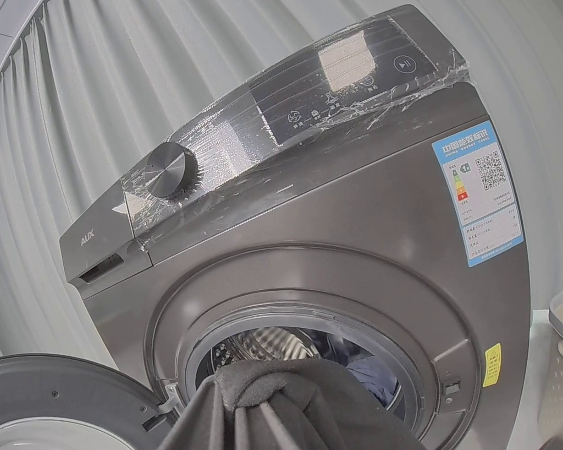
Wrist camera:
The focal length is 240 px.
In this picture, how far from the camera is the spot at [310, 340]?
Approximately 533mm.
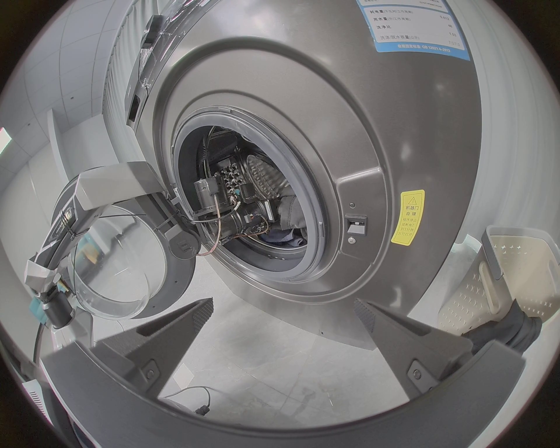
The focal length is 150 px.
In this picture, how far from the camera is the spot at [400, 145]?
Approximately 78mm.
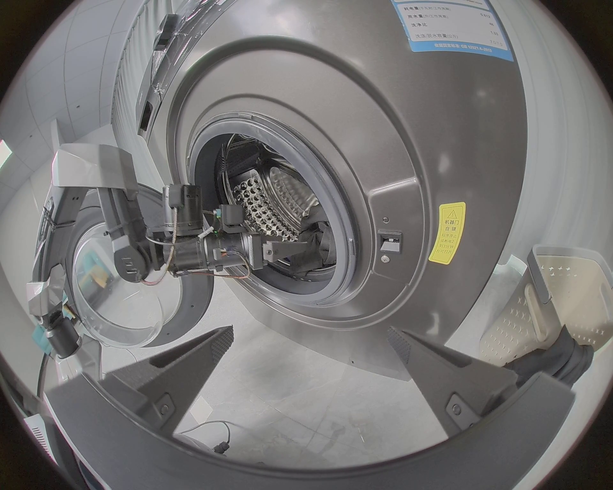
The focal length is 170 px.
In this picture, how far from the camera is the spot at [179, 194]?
Approximately 164mm.
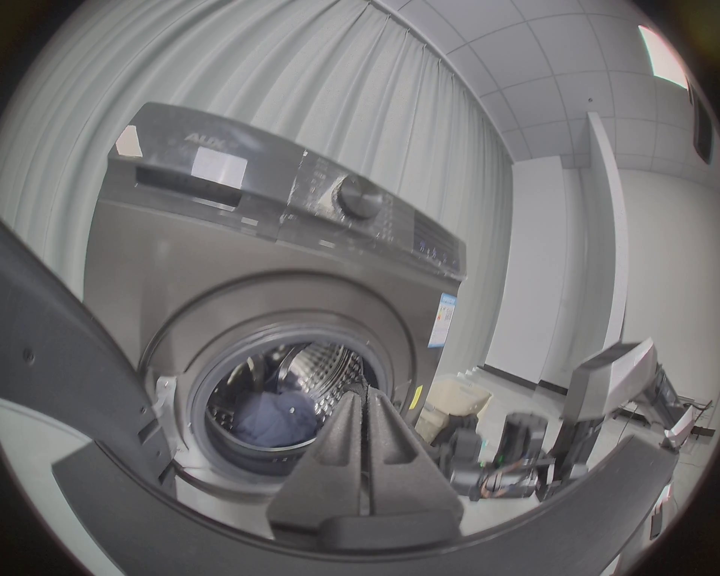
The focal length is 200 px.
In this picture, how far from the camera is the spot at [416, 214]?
Approximately 299mm.
